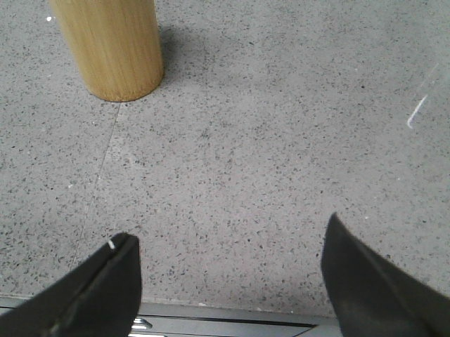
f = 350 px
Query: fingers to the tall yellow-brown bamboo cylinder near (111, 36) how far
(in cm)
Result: 22.1 centimeters
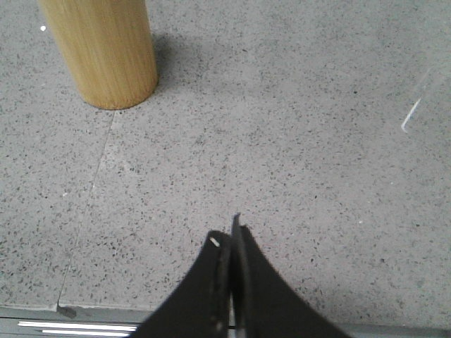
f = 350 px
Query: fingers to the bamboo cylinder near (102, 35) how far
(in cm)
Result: 21.8 centimeters
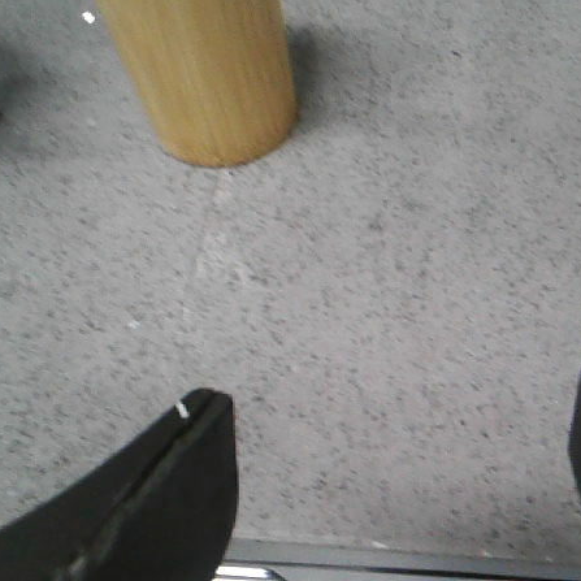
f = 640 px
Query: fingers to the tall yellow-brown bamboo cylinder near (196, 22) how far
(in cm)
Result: 21.2 centimeters
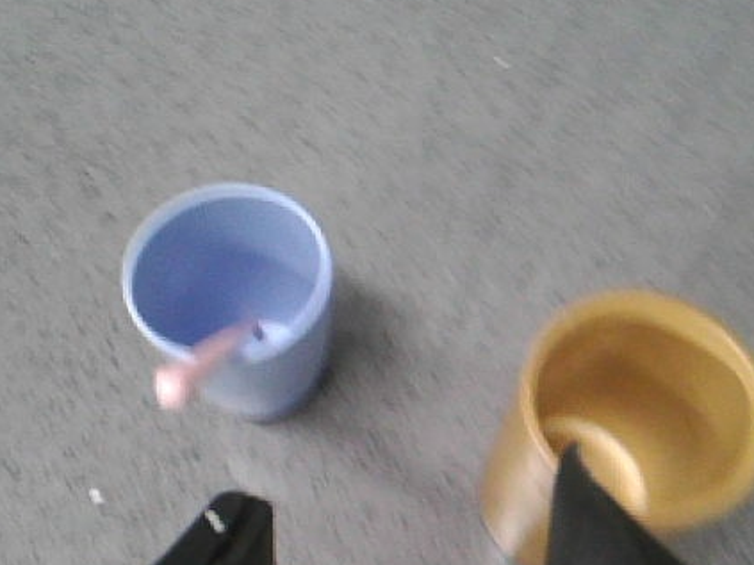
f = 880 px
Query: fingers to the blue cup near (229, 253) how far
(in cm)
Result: 27.8 centimeters
